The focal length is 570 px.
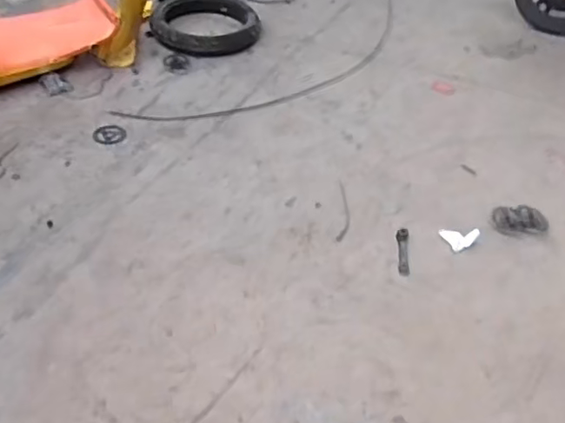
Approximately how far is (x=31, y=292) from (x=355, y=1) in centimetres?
164.2

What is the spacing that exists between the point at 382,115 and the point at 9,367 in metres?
1.19

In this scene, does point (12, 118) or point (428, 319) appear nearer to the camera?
point (428, 319)

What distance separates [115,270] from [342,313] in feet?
1.58

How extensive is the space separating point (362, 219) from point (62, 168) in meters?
0.75

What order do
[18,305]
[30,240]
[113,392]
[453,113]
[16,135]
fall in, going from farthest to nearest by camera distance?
[453,113], [16,135], [30,240], [18,305], [113,392]

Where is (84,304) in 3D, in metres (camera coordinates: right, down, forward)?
(-0.389, 0.184, 1.095)

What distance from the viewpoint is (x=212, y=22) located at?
203.0 centimetres

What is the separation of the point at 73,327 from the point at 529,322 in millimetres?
910

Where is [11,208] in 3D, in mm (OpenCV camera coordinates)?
(-619, -6, 1292)

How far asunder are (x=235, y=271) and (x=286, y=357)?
0.23m

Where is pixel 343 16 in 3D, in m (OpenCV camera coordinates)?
(0.221, -0.697, 2.114)

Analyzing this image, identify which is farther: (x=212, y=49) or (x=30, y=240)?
(x=212, y=49)

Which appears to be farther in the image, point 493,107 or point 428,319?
point 493,107

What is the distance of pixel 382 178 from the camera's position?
1459mm

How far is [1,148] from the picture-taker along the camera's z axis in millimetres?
1467

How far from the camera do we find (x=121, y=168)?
4.652 ft

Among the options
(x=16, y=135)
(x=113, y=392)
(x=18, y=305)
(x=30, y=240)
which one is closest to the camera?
(x=113, y=392)

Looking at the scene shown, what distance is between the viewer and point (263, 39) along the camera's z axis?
196.2 centimetres

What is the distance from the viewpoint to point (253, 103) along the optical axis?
1.72 meters

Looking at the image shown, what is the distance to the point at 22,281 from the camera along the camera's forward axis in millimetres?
1140

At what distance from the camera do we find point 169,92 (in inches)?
67.34

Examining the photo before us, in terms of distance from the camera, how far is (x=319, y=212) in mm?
1356
